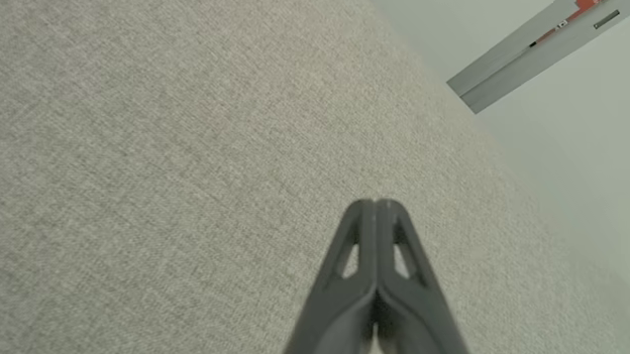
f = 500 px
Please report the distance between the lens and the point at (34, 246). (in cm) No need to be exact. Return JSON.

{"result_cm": 15}

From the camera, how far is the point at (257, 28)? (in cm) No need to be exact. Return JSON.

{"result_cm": 27}

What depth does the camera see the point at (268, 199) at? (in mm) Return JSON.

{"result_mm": 213}

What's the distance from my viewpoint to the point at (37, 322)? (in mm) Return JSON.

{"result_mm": 143}

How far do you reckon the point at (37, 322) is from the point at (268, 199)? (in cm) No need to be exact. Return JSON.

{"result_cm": 10}

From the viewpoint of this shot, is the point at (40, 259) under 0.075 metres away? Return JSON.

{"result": false}

